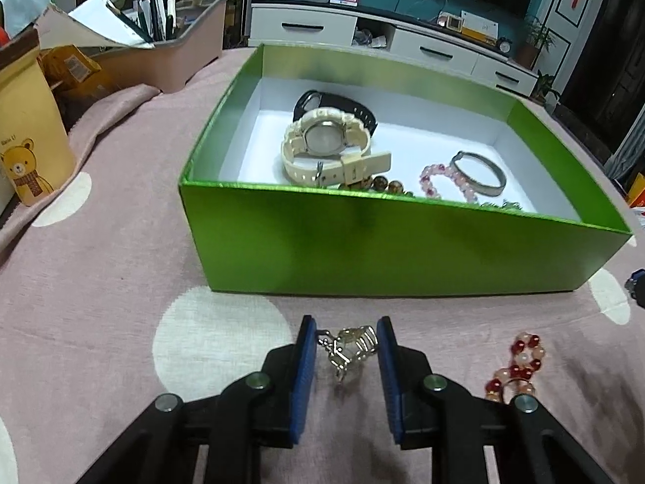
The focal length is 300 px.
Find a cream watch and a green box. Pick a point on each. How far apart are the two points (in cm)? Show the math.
Cream watch: pixel (321, 133), depth ≈ 21.3 cm
Green box: pixel (261, 238), depth ≈ 11.7 cm
Offset across the image ≈ 8.3 cm
Depth offset = 21.3 − 11.7 = 9.6 cm
Distance = √(offset across the image² + depth offset²) = √(8.3² + 9.6²) = 12.7 cm
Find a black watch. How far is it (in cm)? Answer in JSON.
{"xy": [313, 100], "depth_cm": 24.6}
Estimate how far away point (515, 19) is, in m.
1.528
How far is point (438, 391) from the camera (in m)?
0.073
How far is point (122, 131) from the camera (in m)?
0.224
